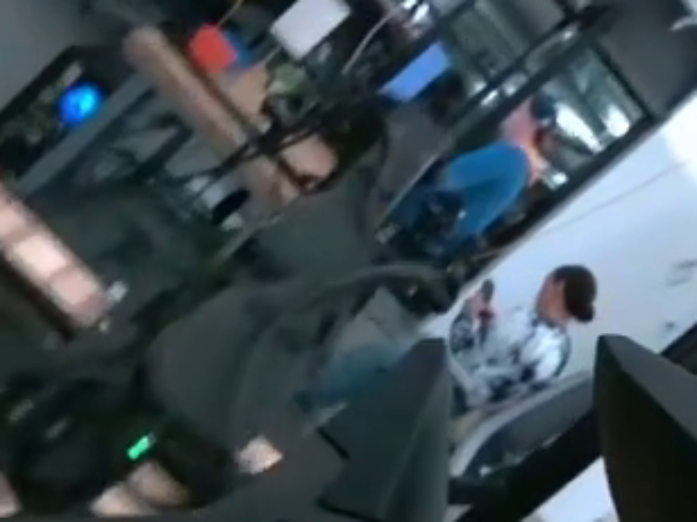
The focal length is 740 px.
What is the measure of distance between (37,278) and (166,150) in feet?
6.93

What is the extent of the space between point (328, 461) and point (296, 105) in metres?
2.13

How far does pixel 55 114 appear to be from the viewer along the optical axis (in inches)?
101.68

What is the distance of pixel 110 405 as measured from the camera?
0.36 meters

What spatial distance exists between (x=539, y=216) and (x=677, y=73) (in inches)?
45.47

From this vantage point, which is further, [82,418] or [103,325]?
[103,325]

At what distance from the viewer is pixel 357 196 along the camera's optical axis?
0.48m

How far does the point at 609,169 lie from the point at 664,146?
349 millimetres

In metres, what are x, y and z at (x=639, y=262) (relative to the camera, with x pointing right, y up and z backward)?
(1.745, -0.008, -4.221)

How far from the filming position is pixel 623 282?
4248 millimetres

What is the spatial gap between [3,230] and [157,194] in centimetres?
201.7

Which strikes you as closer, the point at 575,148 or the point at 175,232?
the point at 175,232

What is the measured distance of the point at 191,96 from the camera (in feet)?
6.34

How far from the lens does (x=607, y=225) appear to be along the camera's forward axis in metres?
4.21

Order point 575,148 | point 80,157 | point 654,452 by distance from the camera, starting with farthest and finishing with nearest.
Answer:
point 575,148 → point 80,157 → point 654,452

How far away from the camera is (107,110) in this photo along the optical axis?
7.319 ft

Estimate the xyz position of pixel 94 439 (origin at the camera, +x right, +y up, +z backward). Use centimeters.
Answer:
(-11.6, -8.3, -36.4)

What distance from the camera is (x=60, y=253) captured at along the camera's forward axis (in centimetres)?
89.2

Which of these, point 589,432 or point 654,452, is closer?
point 654,452

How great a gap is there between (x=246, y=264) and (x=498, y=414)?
89.59 inches

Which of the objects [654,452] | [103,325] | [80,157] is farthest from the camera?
[80,157]

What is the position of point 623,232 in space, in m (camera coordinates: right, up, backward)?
(1.637, 0.168, -4.199)

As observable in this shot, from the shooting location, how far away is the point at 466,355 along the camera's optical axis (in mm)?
2514
